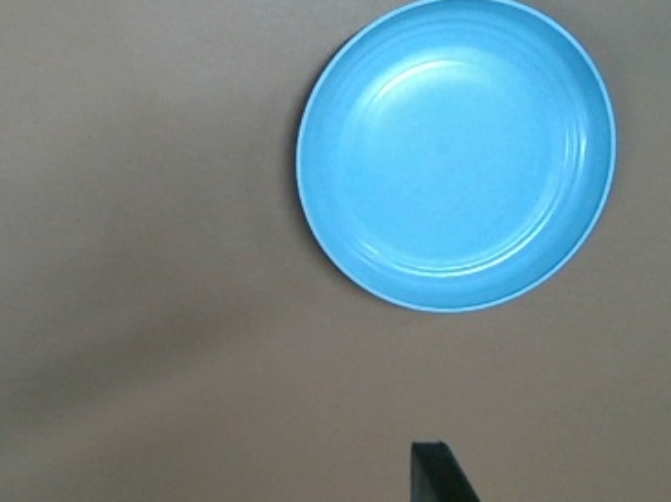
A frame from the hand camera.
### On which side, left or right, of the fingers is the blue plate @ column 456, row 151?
right

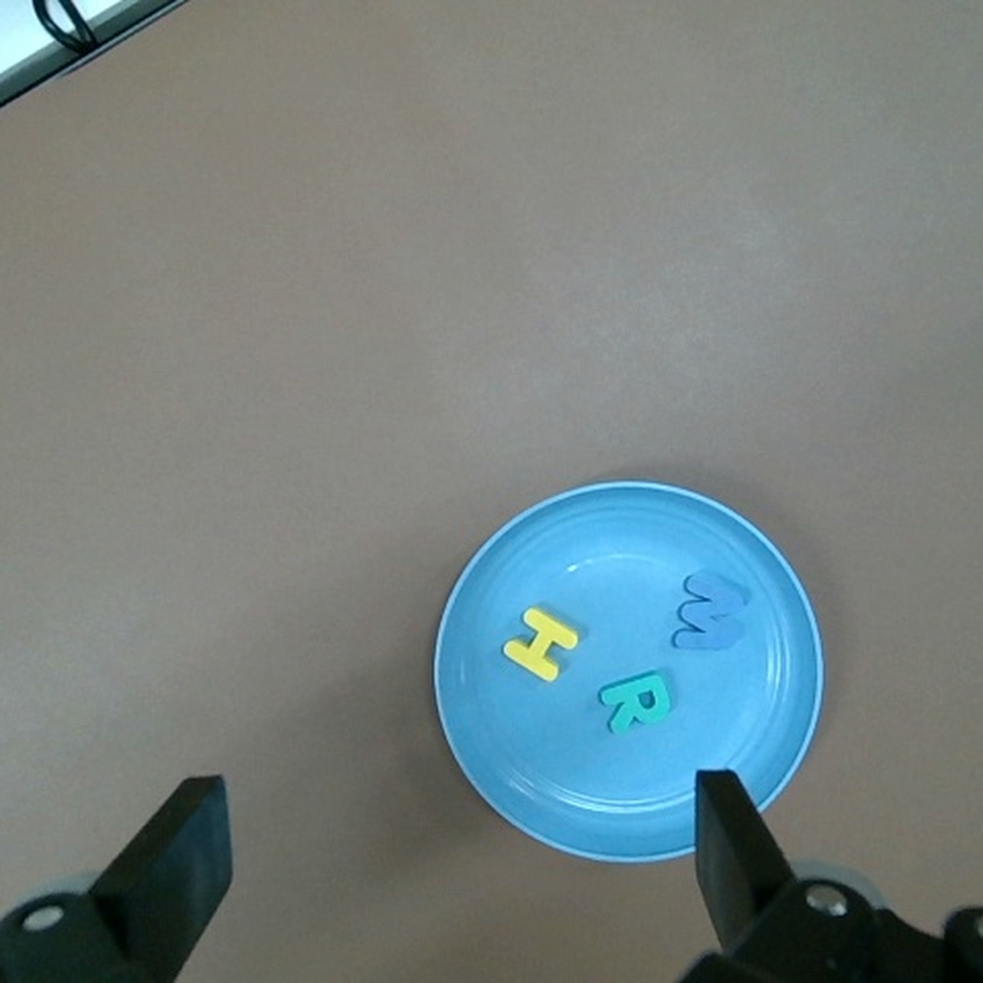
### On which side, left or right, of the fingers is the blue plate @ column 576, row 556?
right

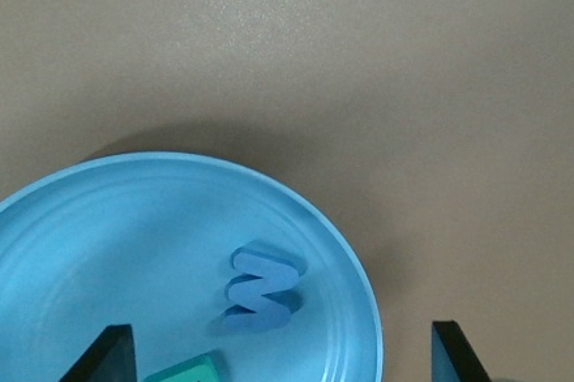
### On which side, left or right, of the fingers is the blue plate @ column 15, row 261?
left

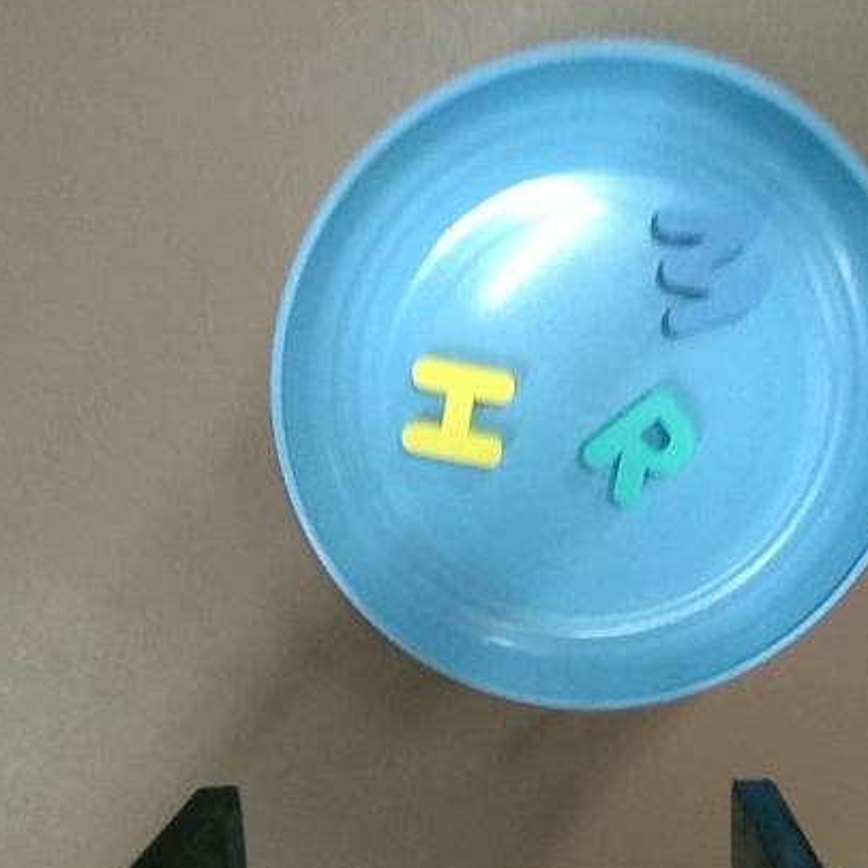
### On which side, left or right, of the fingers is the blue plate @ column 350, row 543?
left

